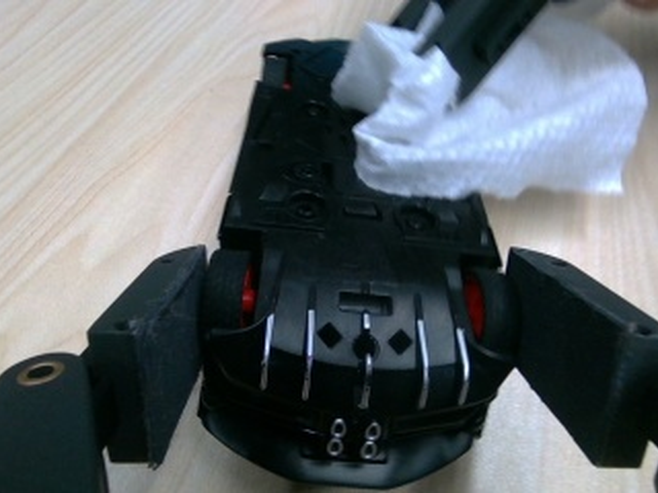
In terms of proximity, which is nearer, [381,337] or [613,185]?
[381,337]

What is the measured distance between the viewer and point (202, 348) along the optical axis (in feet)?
0.272

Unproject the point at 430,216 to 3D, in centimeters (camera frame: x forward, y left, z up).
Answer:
(9.6, -2.2, 0.6)

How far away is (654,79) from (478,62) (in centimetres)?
12.8

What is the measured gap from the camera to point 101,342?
61mm

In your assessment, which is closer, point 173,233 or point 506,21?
point 506,21

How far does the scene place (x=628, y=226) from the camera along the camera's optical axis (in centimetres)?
15.4

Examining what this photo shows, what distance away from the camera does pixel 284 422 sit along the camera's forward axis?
80 millimetres

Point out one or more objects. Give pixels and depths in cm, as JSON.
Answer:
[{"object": "black toy car", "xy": [344, 268], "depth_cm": 8.4}]

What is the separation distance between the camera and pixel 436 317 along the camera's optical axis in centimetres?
7.9

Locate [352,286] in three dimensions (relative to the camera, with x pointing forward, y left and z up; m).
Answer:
(0.081, -0.004, -0.007)

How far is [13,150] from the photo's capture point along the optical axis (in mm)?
170

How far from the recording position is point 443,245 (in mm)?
91

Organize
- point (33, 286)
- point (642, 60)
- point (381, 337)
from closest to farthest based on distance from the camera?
point (381, 337) → point (33, 286) → point (642, 60)

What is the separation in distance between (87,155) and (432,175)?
0.136m

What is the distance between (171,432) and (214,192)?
0.334 feet

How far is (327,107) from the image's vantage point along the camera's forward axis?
122 millimetres
